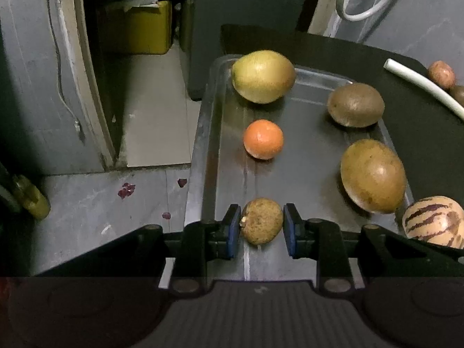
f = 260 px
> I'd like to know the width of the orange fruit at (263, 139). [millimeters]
33 mm
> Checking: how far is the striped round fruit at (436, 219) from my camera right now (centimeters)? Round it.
14 cm
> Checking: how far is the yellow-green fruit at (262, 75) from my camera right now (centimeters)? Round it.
24 cm
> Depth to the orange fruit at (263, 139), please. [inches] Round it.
8 in
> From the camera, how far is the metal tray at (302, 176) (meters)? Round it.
0.23 m
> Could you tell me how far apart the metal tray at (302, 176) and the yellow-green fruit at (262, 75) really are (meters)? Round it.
0.10 m
